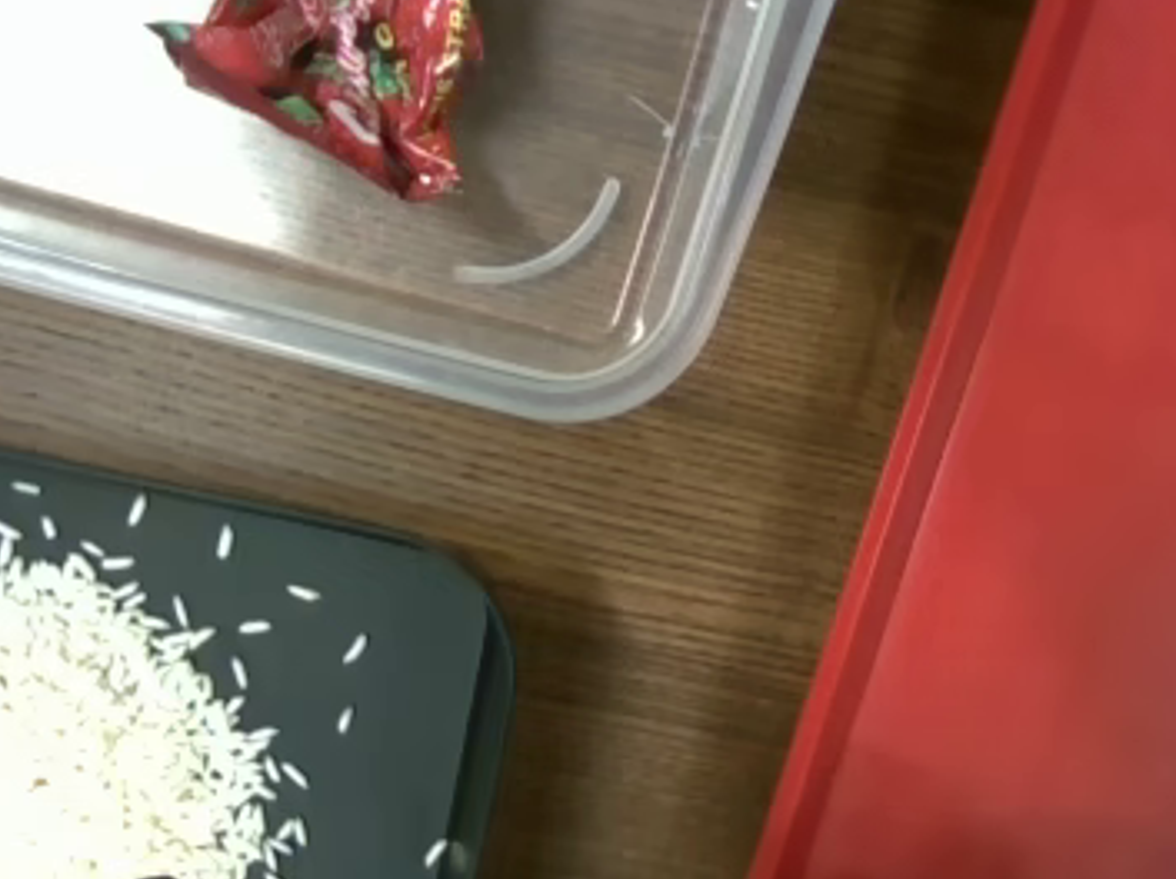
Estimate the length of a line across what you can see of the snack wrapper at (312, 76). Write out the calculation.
Actual size ≈ 4.8 cm
Edges: (184, 76), (458, 76)
Apparent size = 458 - 184 = 274 px
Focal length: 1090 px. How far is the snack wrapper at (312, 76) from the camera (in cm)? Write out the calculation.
Distance from the camera = focal length · actual size / apparent size = 1090 · 4.8 / 274 = 19.1 cm
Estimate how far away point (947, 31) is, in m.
0.225
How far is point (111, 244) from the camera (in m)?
0.215
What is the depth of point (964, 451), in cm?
23.5
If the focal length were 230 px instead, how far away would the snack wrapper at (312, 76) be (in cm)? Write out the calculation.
Distance from the camera = focal length · actual size / apparent size = 230 · 4.8 / 274 = 4.0 cm
